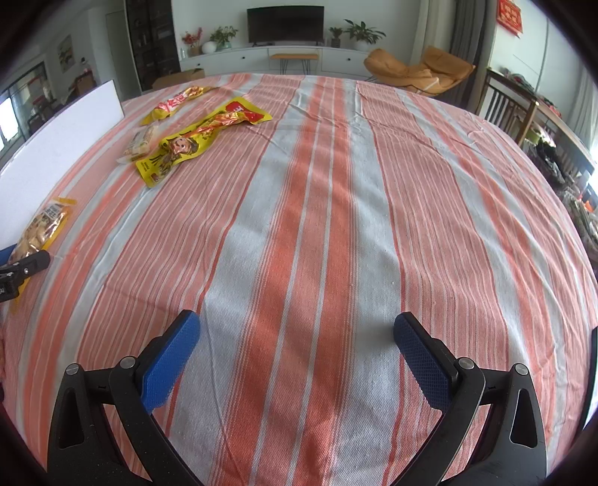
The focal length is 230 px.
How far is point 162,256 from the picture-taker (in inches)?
5.64

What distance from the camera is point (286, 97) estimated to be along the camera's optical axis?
0.316 meters

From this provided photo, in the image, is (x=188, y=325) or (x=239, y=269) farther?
(x=239, y=269)

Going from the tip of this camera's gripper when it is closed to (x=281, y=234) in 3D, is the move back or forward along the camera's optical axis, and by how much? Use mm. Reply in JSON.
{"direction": "forward", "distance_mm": 25}

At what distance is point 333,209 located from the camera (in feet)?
0.553

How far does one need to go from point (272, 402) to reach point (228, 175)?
0.579 ft

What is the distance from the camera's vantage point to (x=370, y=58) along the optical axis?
132.4cm

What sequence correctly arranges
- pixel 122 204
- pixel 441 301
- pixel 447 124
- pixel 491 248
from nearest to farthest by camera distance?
pixel 441 301
pixel 491 248
pixel 122 204
pixel 447 124

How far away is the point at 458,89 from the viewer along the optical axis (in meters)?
1.441

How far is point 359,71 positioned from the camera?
1.940 metres

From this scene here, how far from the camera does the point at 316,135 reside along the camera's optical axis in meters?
0.236

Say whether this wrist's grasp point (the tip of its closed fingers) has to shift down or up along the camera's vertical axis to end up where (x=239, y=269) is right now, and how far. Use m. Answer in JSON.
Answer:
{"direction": "up", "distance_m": 0.023}

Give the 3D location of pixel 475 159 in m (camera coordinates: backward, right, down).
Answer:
(-0.235, 0.252, -0.124)

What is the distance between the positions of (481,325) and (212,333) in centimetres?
17.1

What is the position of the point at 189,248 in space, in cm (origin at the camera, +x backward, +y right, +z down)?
(-14.7, -7.4, 0.0)

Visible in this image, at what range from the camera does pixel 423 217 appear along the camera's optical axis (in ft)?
0.546

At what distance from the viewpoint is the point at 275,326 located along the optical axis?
0.390 feet

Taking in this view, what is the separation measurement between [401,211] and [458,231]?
55mm

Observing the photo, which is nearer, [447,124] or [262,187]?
[262,187]

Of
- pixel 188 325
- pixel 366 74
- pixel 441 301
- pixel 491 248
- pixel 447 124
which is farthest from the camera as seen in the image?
pixel 366 74

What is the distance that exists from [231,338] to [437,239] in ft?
0.520

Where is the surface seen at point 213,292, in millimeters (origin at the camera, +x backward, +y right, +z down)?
(-129, -49, 26)

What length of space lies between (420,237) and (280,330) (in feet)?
0.390

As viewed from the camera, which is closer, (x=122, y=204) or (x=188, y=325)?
(x=188, y=325)

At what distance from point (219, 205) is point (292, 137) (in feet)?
0.393

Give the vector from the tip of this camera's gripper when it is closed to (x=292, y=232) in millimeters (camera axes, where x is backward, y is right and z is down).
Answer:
(-26, -4, -47)

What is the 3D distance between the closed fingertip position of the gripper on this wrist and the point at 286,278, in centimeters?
2.1
